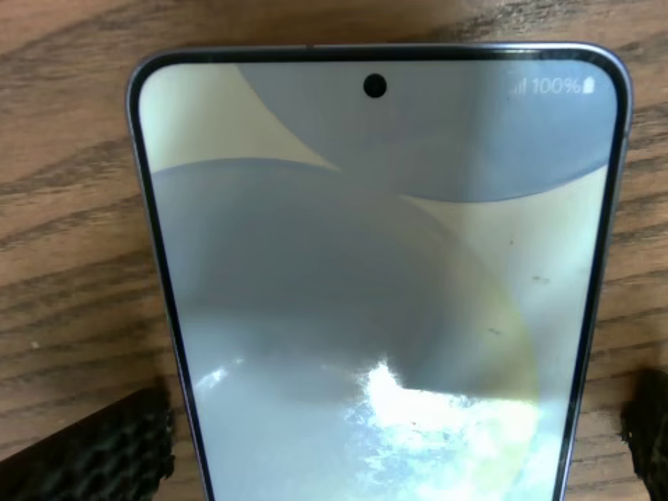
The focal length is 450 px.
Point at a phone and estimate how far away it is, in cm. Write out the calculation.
Position in the image: (382, 178)
Edge pixels: (160, 272), (601, 272)
Span in the image = 601 - 160 = 441 px
True span ≈ 7.5 cm
Distance from the camera = focal length * true span / span in the image = 450 * 7.5 / 441 = 7.7 cm
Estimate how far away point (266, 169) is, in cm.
7.0
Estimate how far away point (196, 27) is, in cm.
7.1
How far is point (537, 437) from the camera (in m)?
0.089
